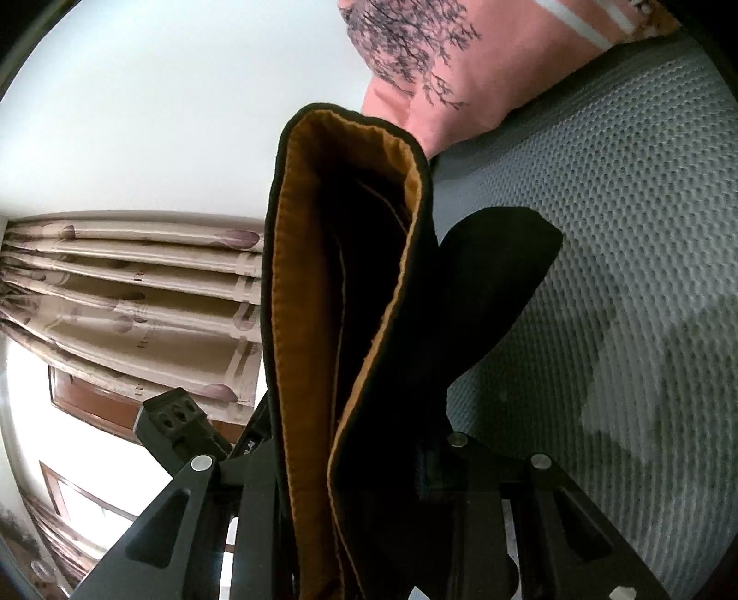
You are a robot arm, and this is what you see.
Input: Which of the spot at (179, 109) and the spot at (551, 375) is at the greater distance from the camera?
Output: The spot at (179, 109).
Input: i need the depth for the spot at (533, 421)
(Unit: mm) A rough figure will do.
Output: 134 mm.
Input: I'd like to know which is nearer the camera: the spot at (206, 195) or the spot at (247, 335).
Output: The spot at (206, 195).
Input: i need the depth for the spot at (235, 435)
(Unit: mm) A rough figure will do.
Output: 943 mm.
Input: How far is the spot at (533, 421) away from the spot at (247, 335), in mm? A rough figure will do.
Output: 916 mm.
